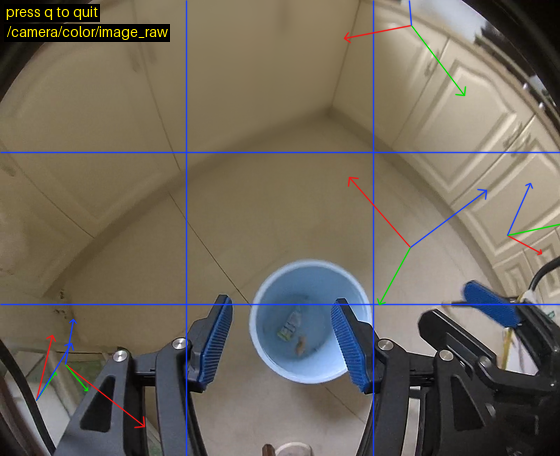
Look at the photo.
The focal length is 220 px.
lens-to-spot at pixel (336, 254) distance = 0.601 m
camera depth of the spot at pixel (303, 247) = 0.601 m
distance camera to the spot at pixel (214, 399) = 0.418 m
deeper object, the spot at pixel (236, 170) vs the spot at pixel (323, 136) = The spot at pixel (323, 136)
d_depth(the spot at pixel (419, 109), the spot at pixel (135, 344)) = 0.186 m
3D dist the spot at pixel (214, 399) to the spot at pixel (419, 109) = 1.179 m
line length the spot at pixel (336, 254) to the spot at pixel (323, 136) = 0.504 m
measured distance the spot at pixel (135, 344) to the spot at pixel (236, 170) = 0.597 m
